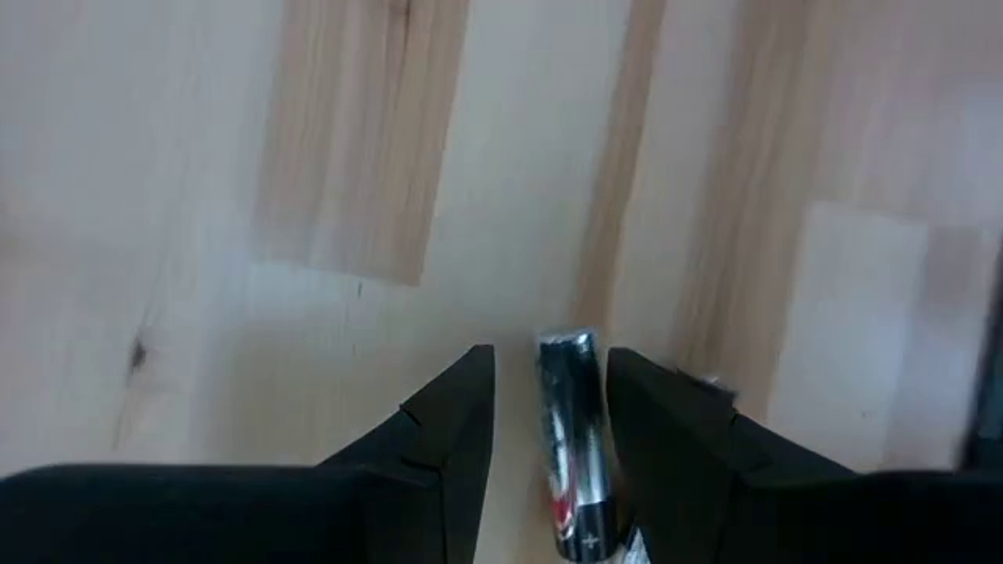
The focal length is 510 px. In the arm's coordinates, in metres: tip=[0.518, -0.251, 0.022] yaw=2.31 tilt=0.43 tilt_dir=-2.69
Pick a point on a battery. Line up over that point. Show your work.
Battery: at (571, 431)
Spot straight below the gripper: (553, 376)
Error right in the picture: about 0.003 m
Error up in the picture: about -0.010 m
Picture right, in the arm's axes = (cos(yaw), sin(yaw)) = (cos(2.31), sin(2.31)) = (-0.674, 0.739)
Picture up, in the arm's axes = (-sin(yaw), cos(yaw)) = (-0.739, -0.674)
Move = error right * picture right + error up * picture up = 0.003 * (-0.674, 0.739) + (-0.010) * (-0.739, -0.674) = (0.005, 0.009) m
Target = tip + move = (0.518, -0.251) + (0.005, 0.009) = (0.523, -0.242) m
Distance to move = sqrt(0.005^2 + 0.009^2) = 0.010 m
Lined up already (within 0.02 m)? 0.010 < 0.02, so yes
